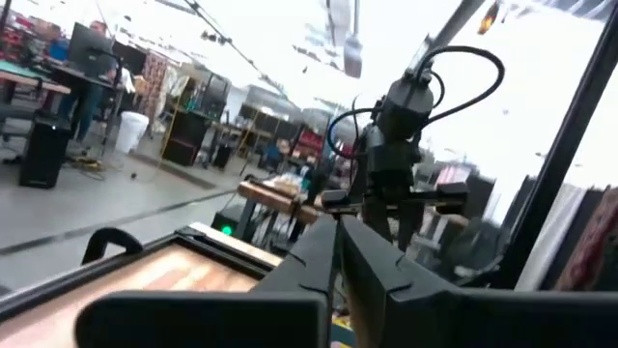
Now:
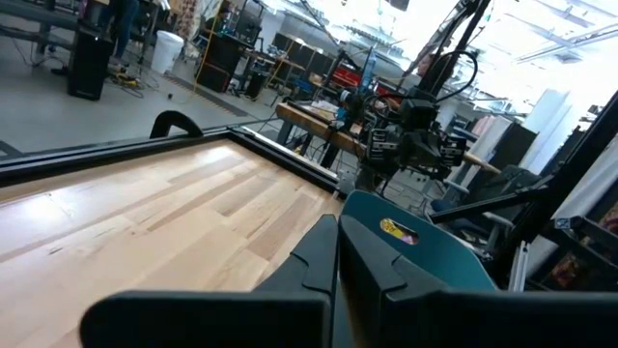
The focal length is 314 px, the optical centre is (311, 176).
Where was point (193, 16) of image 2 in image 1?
[160, 95]
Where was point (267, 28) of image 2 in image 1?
[233, 101]
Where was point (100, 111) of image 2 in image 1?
[54, 200]
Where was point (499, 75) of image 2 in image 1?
[451, 130]
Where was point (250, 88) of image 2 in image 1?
[218, 159]
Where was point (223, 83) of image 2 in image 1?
[190, 157]
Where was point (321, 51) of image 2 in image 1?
[286, 118]
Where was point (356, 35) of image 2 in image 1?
[318, 102]
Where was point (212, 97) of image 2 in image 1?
[179, 172]
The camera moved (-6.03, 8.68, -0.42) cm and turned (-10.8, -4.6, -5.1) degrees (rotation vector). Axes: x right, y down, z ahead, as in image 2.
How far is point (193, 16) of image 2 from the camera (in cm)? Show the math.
In image 1: (160, 95)
Lens distortion: small
With the camera's turn undone = (160, 95) rotated by (10.8, 4.6, 5.1) degrees = (191, 19)
Parallax in y = 19 − 16 = 3 px, too small to triangulate
Depth ≈ 500.5 cm
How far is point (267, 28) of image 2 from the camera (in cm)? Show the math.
In image 1: (233, 101)
Lens distortion: small
With the camera's turn undone = (233, 101) rotated by (10.8, 4.6, 5.1) degrees = (265, 30)
Parallax in x = 265 − 267 = -2 px, too small to triangulate
Depth ≈ 536.0 cm
